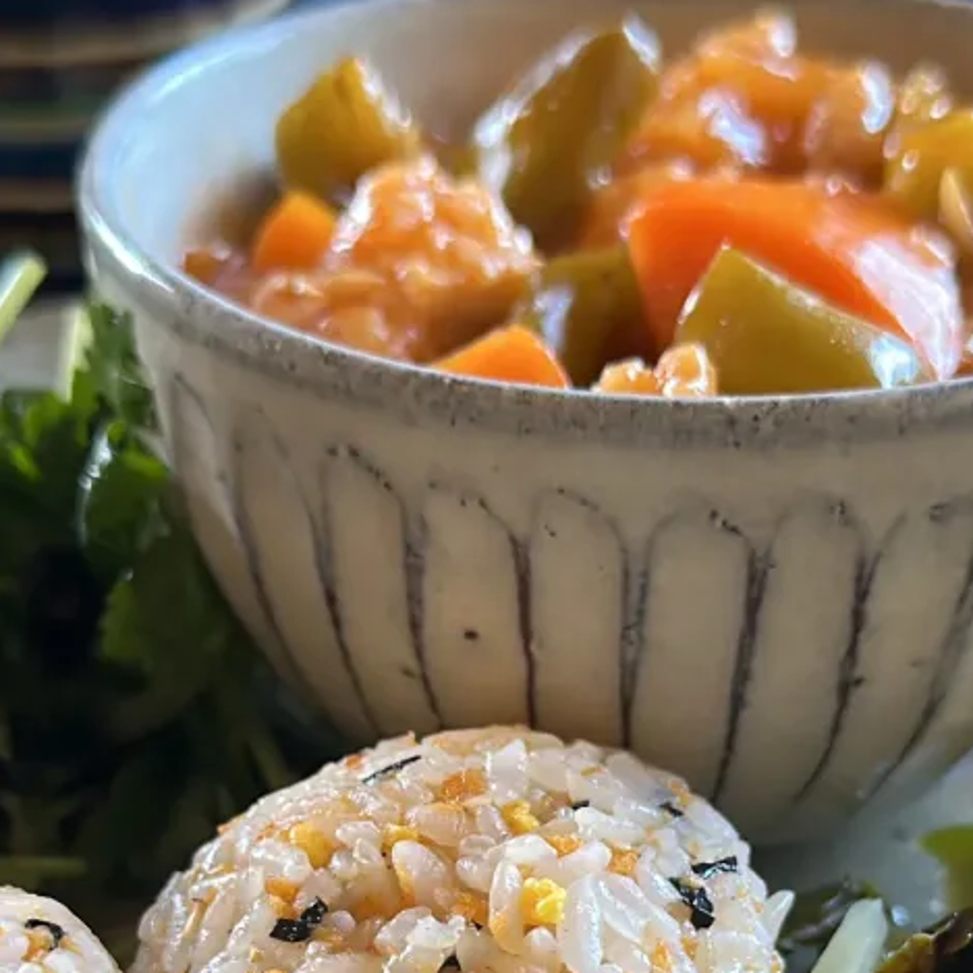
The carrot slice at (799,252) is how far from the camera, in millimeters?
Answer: 287 mm.
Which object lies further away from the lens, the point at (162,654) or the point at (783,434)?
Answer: The point at (162,654).
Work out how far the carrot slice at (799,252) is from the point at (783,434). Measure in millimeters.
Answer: 40 mm.
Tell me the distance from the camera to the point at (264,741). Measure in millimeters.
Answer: 316 mm.
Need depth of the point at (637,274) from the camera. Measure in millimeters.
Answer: 292 mm.
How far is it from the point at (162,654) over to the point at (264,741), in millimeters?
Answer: 14 mm.
